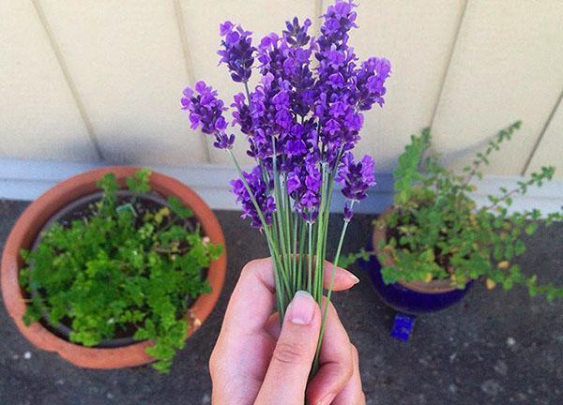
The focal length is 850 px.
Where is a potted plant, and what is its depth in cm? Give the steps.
Position in the image: (449, 232)
Endpoints: (371, 272), (553, 174)
Apparent size = √((553 - 371)² + (272 - 174)²) = 207 px
Real size ≈ 31.8 cm
Distance from the camera = focal length · real size / apparent size = 850 · 31.8 / 207 = 130.6 cm
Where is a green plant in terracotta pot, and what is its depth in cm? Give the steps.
Position in the image: (119, 268)
Endpoints: (27, 296), (220, 246)
Apparent size = √((220 - 27)² + (296 - 246)²) = 199 px
Real size ≈ 30.2 cm
Distance from the camera = focal length · real size / apparent size = 850 · 30.2 / 199 = 129.0 cm
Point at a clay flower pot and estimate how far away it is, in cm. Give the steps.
Position in the image: (411, 289)
Endpoints: (372, 258), (445, 307)
Apparent size = √((445 - 372)² + (307 - 258)²) = 88 px
Real size ≈ 14.0 cm
Distance from the camera = focal length · real size / apparent size = 850 · 14.0 / 88 = 135.2 cm
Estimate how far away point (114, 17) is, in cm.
116.5
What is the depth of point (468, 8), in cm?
112.6
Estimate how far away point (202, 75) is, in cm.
124.6
